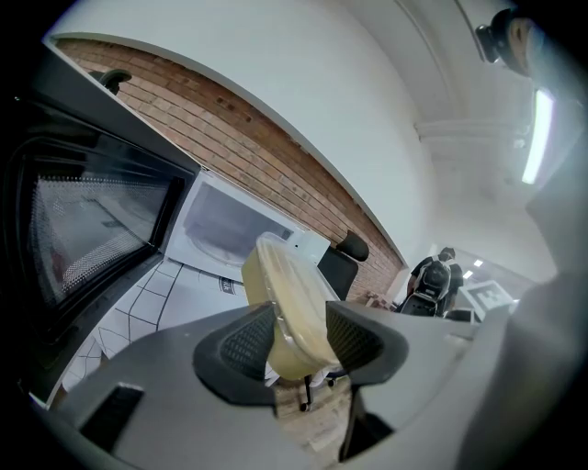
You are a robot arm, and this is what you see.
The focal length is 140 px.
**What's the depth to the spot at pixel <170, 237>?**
25.7 centimetres

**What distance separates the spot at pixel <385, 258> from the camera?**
172.8 centimetres

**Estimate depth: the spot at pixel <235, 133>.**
60.9 centimetres

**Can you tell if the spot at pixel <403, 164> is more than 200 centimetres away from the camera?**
no

